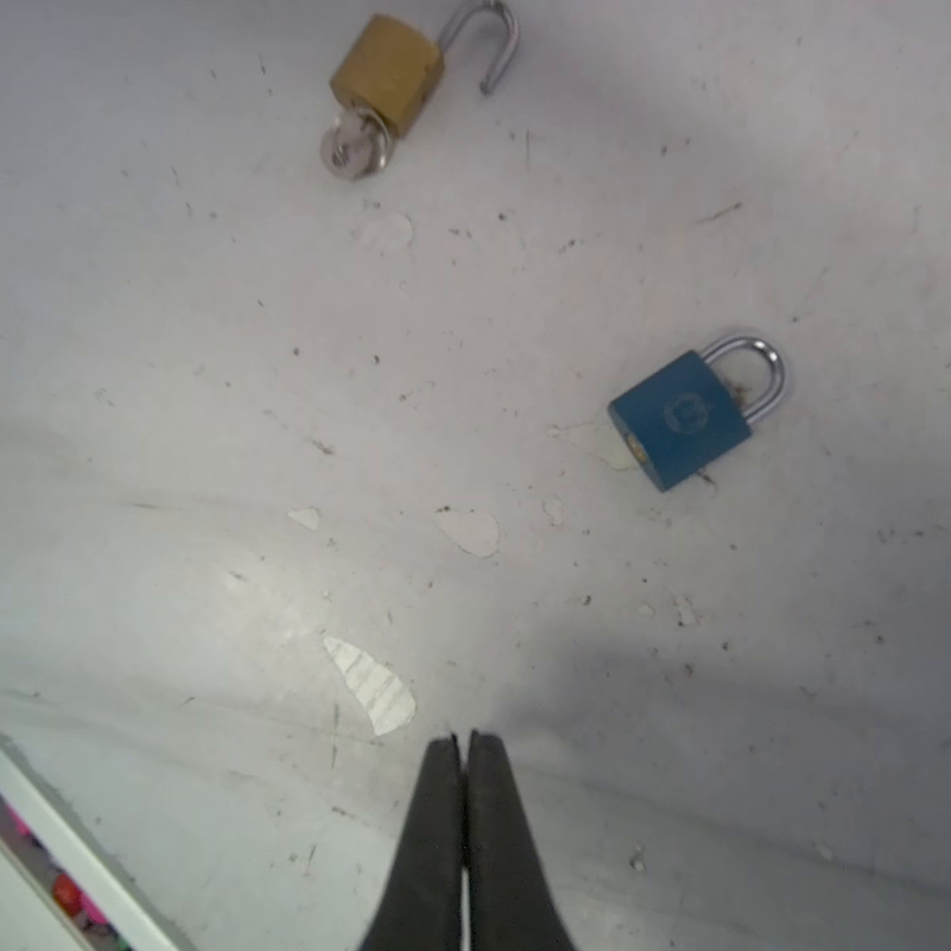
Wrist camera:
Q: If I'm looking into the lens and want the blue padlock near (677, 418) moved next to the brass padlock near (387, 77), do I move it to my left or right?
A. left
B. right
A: B. right
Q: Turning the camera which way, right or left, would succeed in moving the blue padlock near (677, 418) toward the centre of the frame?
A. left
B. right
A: B. right
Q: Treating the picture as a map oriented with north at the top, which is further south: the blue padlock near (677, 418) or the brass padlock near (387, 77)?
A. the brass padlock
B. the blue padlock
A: B. the blue padlock
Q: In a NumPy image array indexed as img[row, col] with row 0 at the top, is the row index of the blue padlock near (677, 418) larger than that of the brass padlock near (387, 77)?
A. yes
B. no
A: A. yes
